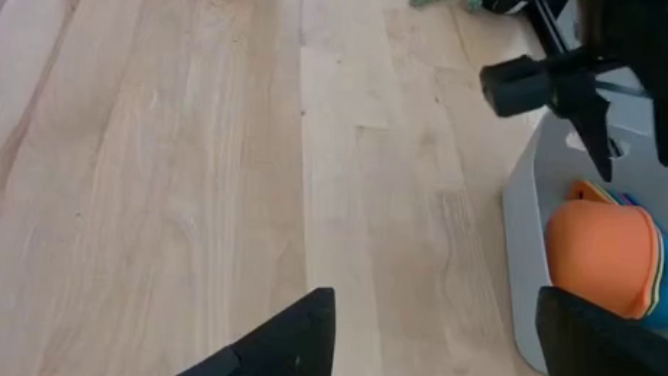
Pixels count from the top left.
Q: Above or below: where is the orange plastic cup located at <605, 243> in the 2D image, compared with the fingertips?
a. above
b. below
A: a
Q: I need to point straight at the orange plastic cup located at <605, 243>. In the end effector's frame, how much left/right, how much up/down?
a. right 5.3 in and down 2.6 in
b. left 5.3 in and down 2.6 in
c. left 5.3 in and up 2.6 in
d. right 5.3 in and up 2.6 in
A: a
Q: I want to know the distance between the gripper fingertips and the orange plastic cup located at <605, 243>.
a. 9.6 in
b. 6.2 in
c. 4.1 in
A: a
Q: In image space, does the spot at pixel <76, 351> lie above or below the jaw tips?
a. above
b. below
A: b
